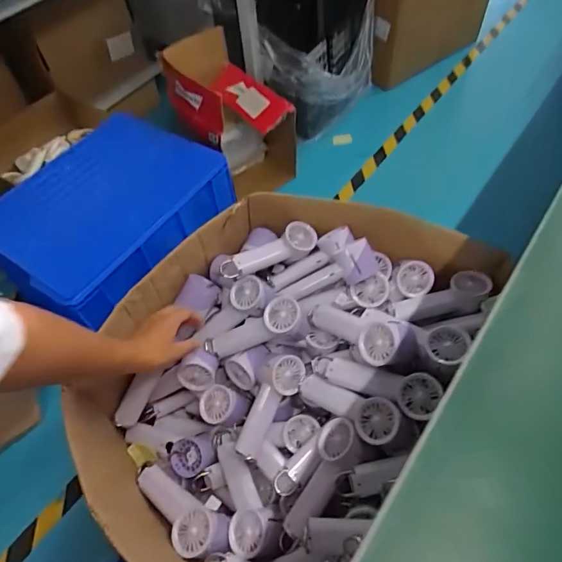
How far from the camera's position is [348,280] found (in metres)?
0.71

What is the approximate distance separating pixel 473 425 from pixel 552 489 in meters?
0.19

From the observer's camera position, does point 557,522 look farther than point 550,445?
No

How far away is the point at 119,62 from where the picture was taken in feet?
4.84

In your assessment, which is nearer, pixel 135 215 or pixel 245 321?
pixel 245 321

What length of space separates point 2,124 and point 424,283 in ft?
4.10

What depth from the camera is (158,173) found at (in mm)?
1069

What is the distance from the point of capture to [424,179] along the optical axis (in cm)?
178.4

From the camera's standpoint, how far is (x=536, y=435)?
953mm

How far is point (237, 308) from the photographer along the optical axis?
74.5cm

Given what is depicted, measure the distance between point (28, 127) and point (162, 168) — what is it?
1.693ft

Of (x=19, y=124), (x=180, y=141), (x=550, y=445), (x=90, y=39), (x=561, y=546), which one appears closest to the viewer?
(x=561, y=546)

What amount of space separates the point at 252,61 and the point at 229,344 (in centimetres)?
90.8

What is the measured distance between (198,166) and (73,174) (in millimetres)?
322

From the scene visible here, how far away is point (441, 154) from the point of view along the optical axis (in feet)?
5.62

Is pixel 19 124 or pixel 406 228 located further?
pixel 19 124

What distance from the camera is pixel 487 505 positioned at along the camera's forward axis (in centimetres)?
92.7

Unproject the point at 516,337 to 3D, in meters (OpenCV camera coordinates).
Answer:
(0.566, 0.136, 1.028)

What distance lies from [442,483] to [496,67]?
1328 millimetres

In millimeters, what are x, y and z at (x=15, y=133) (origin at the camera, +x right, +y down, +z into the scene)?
(-775, -432, 1252)

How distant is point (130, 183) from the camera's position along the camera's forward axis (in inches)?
41.54

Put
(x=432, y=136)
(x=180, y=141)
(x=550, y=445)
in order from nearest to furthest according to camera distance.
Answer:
(x=550, y=445), (x=180, y=141), (x=432, y=136)

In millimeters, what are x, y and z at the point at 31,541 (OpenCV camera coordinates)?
(-496, 519, 852)
